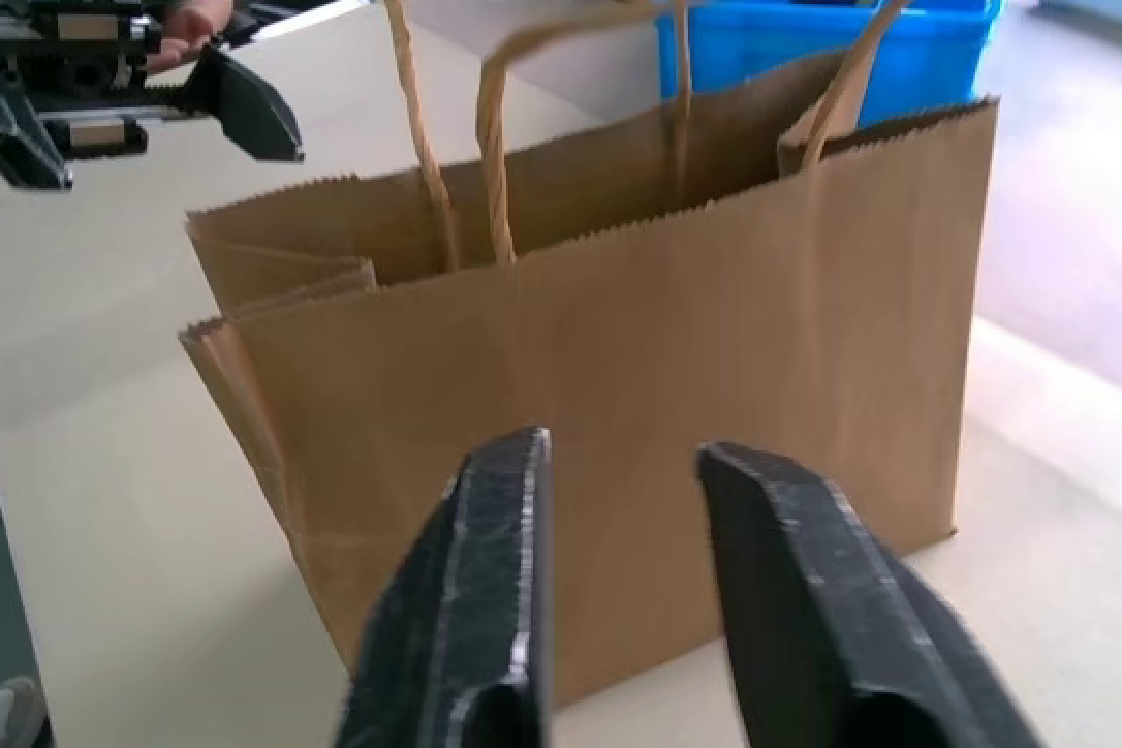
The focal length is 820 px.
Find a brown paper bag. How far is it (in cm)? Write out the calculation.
Position in the image: (773, 300)
Opposite edges: (264, 493), (987, 171)
Apparent span = sqrt((987 - 264)^2 + (493 - 171)^2) = 791 px
Physical span ≈ 20.5 cm
Distance = focal length * physical span / apparent span = 820 * 20.5 / 791 = 21.3 cm
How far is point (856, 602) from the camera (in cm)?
6.5
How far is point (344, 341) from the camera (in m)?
0.18
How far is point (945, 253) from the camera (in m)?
0.23
